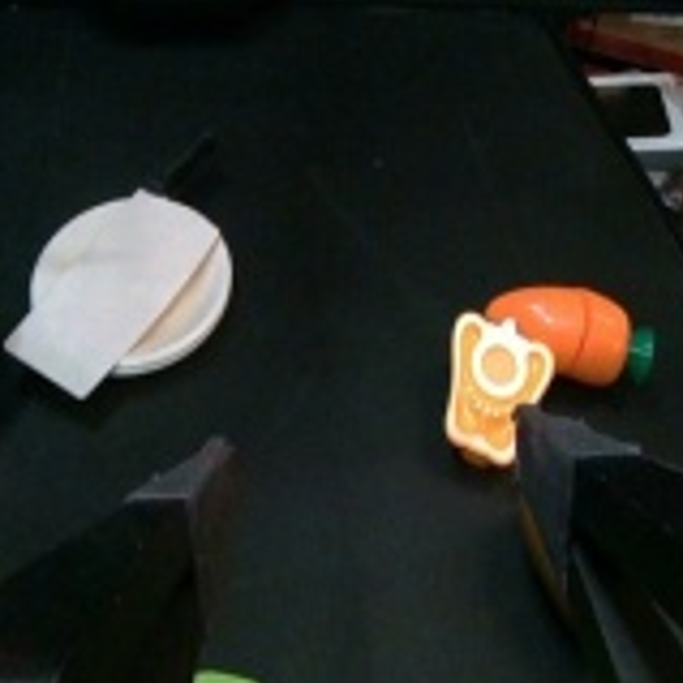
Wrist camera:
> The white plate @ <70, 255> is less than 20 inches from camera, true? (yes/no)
Yes
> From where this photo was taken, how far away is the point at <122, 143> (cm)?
Approximately 43.3 centimetres
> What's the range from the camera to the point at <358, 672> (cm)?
Approximately 26.1 centimetres
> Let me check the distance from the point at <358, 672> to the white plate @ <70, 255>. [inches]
Approximately 8.8 inches
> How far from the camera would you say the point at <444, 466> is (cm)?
Approximately 31.6 centimetres
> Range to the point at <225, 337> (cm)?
Approximately 35.1 centimetres
